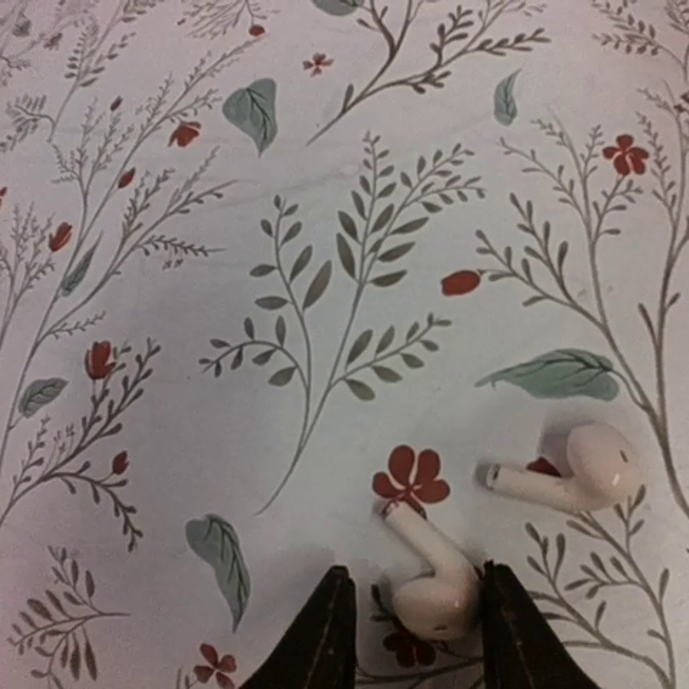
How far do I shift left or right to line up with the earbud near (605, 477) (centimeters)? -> Something like 3.6cm to the right.
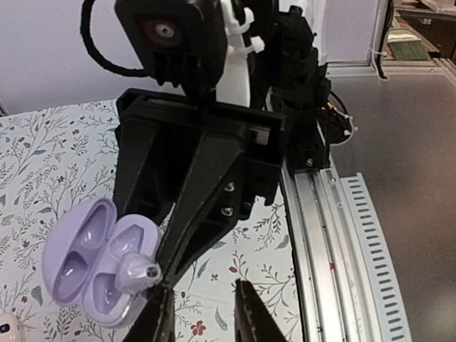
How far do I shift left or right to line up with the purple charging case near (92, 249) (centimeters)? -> Something like 4.4cm to the left.
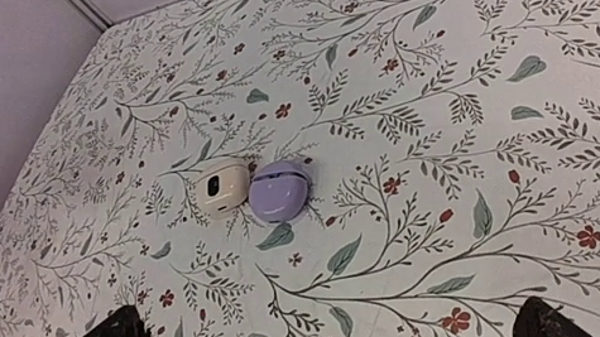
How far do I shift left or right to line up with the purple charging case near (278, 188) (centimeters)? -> Something like 3.4cm to the left.
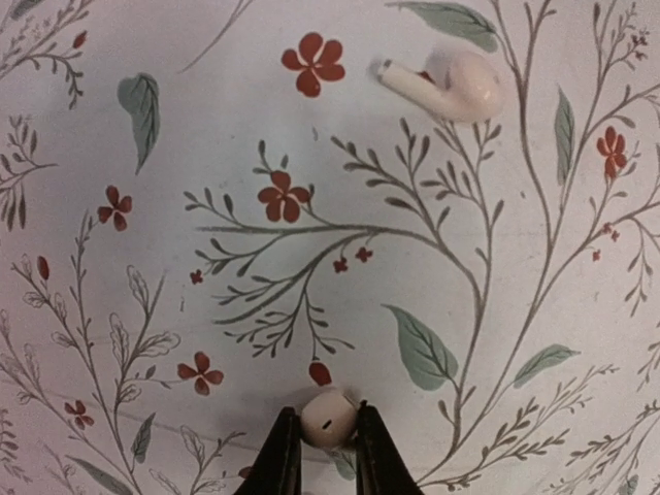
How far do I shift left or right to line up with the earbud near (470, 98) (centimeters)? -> Something like 3.4cm to the right.
